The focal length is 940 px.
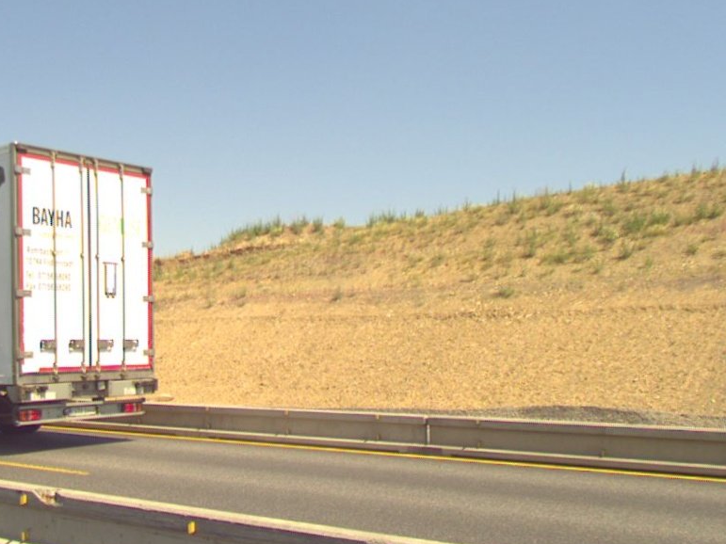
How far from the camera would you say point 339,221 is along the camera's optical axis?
71865mm

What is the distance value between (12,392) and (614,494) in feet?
26.8

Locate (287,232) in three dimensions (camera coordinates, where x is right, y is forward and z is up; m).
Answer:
(-5.86, 72.57, 3.01)

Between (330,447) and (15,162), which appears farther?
(330,447)

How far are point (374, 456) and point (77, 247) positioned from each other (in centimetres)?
468

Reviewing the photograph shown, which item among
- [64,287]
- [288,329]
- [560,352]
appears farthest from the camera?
[288,329]

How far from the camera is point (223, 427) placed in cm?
1418

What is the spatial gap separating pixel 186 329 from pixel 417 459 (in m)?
3.74

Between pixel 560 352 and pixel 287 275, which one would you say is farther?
pixel 287 275

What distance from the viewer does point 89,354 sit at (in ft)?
38.4

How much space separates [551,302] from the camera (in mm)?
41597

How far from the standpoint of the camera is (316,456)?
1228 centimetres

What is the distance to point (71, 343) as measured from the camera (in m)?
11.4

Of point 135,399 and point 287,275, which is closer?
point 135,399

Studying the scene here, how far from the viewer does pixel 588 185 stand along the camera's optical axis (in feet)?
186

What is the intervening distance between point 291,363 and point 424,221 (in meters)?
18.1

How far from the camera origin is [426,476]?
1046cm

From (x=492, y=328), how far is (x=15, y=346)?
3130 cm

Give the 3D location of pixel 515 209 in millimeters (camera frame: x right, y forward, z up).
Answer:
(8409, 56240, 3425)

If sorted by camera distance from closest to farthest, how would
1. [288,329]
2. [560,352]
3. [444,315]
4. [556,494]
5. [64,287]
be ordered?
[556,494] → [64,287] → [560,352] → [444,315] → [288,329]

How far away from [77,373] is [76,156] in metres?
2.70

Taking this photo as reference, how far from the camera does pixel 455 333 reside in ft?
137

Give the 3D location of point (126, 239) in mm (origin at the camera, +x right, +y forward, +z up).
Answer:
(-3163, 12367, 436)
